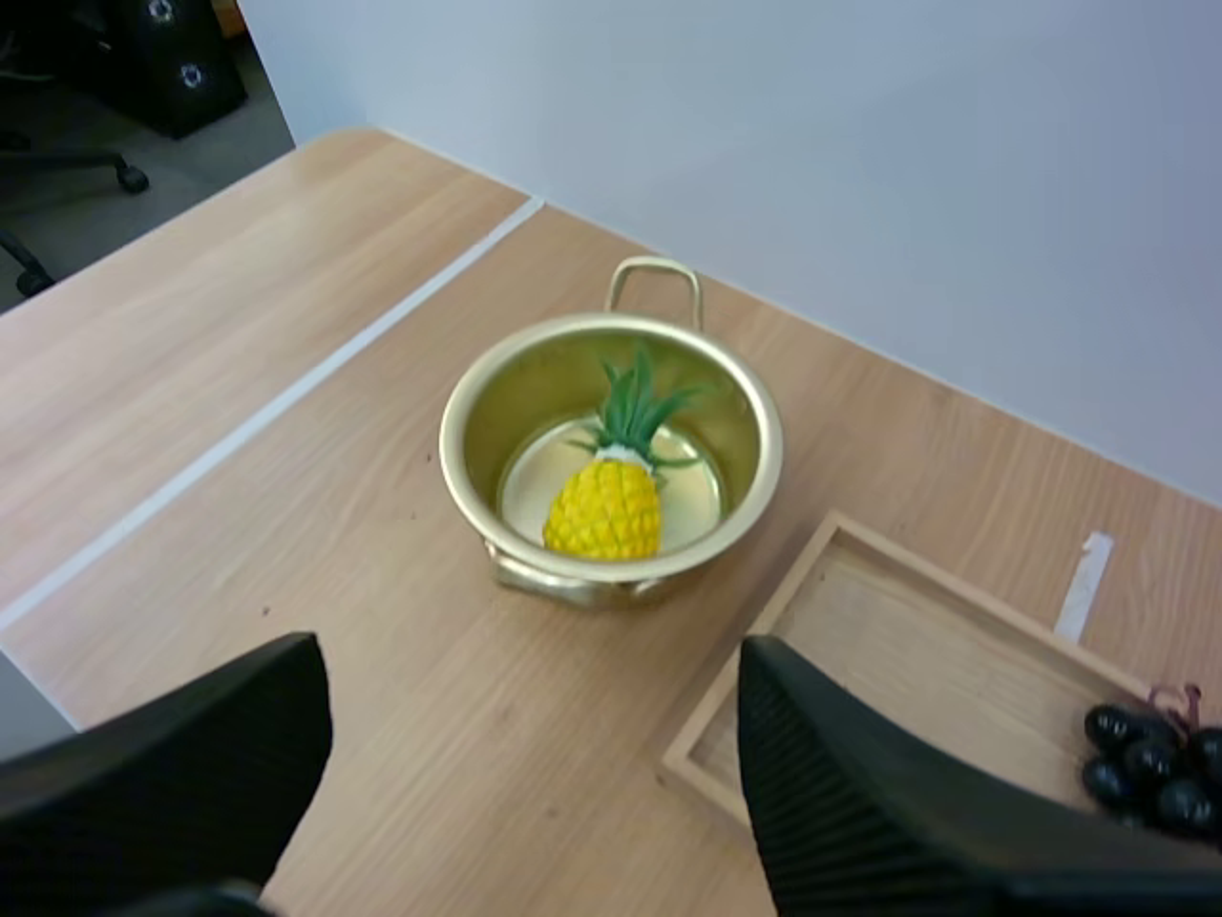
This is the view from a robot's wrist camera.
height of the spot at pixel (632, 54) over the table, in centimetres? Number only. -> 13.5
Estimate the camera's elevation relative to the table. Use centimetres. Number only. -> 34.8
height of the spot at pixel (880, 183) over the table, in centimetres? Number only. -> 11.3
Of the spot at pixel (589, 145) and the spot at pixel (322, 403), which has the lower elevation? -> spot at pixel (322, 403)
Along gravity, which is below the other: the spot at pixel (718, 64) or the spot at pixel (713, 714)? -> spot at pixel (713, 714)
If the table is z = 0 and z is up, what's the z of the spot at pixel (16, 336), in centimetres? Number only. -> 0.0
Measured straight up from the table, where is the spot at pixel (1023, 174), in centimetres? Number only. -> 14.4
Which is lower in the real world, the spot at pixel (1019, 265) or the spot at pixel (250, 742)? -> spot at pixel (1019, 265)
